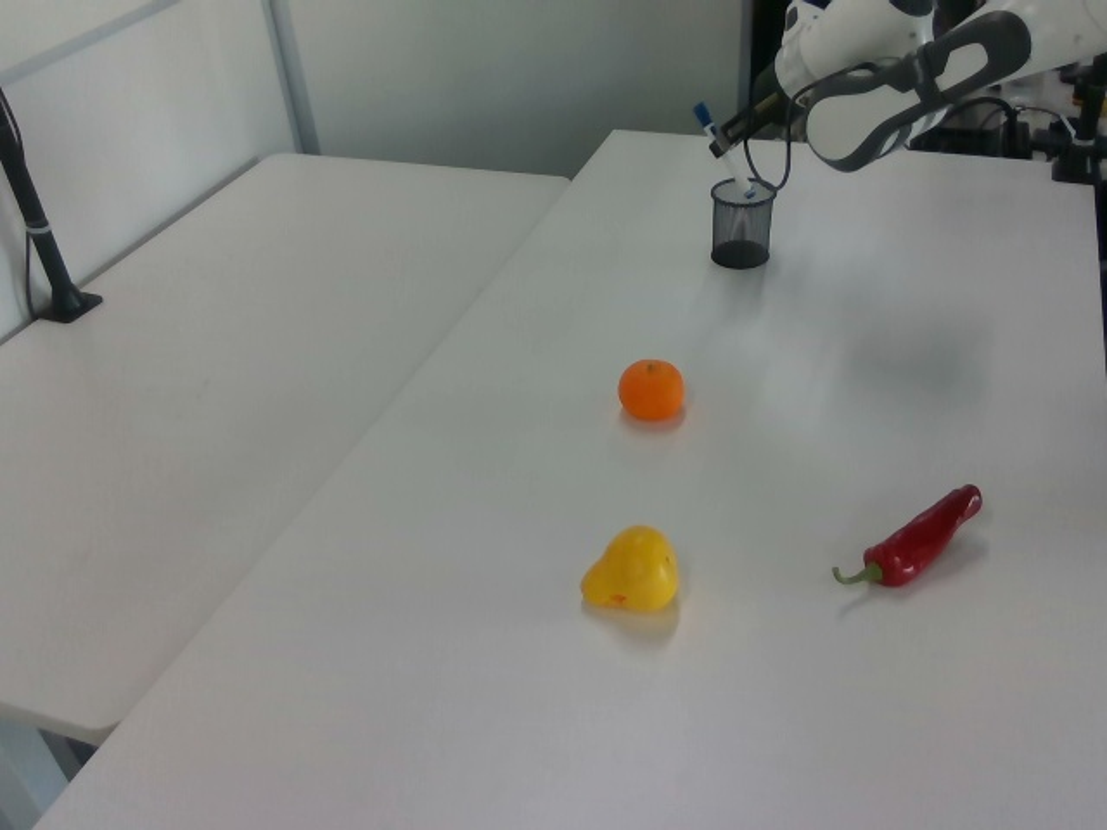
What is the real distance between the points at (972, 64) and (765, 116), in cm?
33.3
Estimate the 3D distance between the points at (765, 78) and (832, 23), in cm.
13.3
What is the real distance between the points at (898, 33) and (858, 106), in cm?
10.7
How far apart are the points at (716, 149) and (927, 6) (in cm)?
35.0
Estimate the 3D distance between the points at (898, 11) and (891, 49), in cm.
4.7
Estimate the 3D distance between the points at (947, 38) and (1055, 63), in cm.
10.1
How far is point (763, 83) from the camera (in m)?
1.281
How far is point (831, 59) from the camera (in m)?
1.184
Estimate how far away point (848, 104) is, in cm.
109.6
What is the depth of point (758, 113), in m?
1.303
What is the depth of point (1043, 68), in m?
0.995
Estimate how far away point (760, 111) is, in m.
1.299
